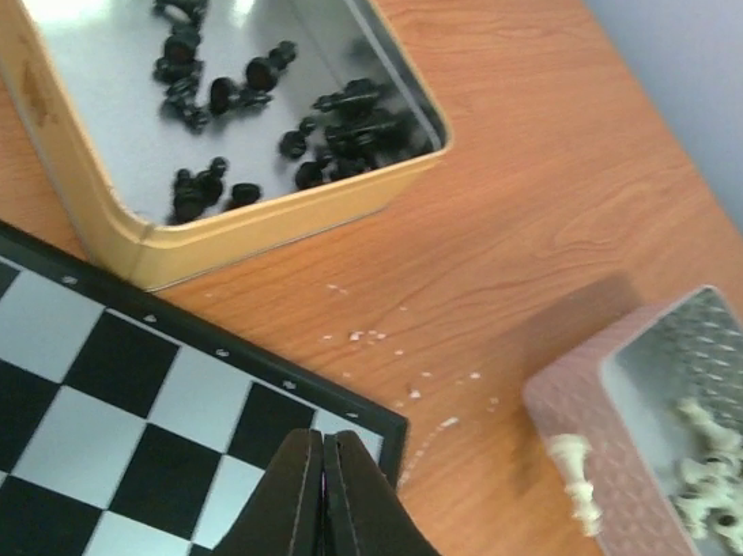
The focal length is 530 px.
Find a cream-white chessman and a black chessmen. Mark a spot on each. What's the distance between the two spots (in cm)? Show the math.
Cream-white chessman: pixel (568, 447), depth ~ 28.4 cm
Black chessmen: pixel (264, 70), depth ~ 28.7 cm
Difference across the image ~ 26.1 cm
Depth difference = 28.7 - 28.4 = 0.3 cm
Total distance = sqrt(difference across the image**2 + depth difference**2) = sqrt(26.1**2 + 0.3**2) = 26.1 cm
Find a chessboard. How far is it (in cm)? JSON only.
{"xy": [83, 432], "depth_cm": 18.2}
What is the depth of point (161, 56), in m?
0.280
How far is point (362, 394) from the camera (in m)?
0.257
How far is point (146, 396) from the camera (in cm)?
19.6
